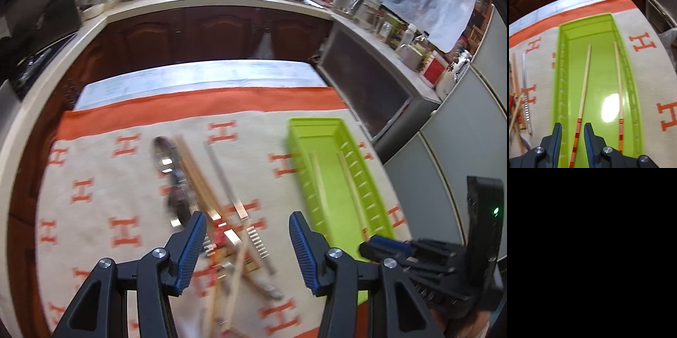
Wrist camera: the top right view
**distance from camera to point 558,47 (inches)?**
roughly 8.2 inches

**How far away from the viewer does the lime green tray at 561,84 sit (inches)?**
roughly 7.6 inches

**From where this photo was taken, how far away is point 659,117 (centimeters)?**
roughly 16.5 centimeters

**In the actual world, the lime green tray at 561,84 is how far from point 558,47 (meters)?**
roughly 0.069 meters

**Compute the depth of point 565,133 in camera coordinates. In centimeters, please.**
roughly 18.1 centimeters

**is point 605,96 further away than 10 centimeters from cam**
yes

